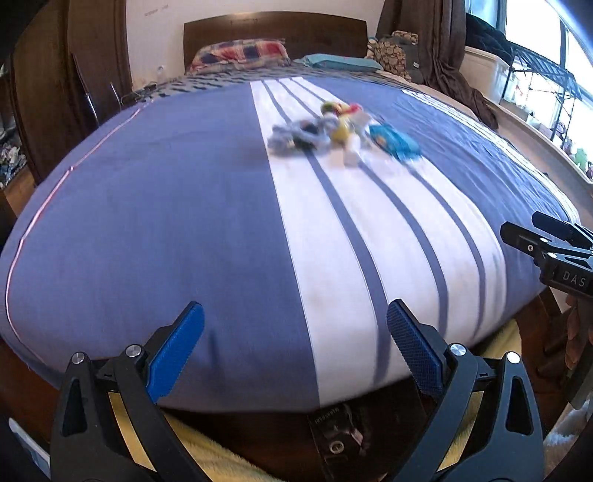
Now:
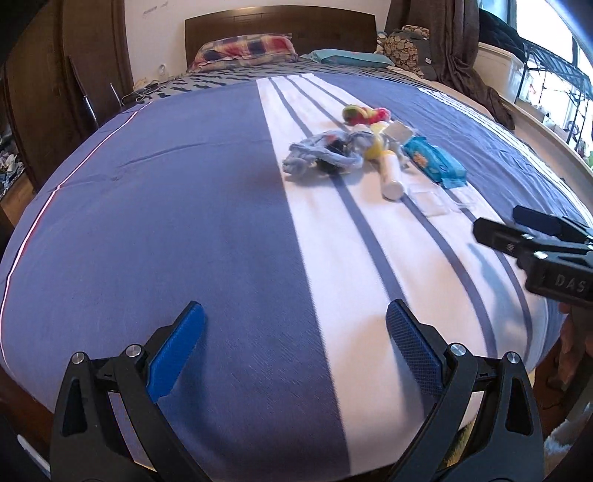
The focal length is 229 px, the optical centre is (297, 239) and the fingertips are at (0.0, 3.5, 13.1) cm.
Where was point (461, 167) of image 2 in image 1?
[416, 145]
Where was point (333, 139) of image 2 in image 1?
[307, 123]
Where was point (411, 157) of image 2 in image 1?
[373, 139]
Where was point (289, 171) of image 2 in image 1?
[272, 147]
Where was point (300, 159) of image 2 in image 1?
[280, 137]
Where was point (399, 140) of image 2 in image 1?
[363, 125]
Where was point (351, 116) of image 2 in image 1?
[328, 110]
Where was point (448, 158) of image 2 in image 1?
[405, 139]
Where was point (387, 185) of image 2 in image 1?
[347, 155]
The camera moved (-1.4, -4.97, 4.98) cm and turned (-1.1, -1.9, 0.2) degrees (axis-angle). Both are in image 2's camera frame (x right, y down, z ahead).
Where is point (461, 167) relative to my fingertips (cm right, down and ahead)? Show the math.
Same point in image 1: (416, 145)
Lens distortion: too large to triangulate
Depth ≈ 18.9 cm
Right of the camera ≈ 17.5 cm
Down from the camera ≈ -7.7 cm
From the fingertips = (right, down, depth) - fingertips = (17.5, -7.7, 18.9) - (0.0, 3.5, 13.1) = (17.5, -11.2, 5.8) cm
Between the fingers? no
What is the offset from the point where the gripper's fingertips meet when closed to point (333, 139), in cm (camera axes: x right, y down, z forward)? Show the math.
Same point in image 1: (307, 123)
Lens distortion: too large to triangulate
Depth ≈ 19.0 cm
Right of the camera ≈ 3.2 cm
Down from the camera ≈ -9.0 cm
From the fingertips = (right, down, depth) - fingertips = (3.2, -9.0, 19.0) - (0.0, 3.5, 13.1) = (3.2, -12.5, 5.9) cm
Between the fingers? no
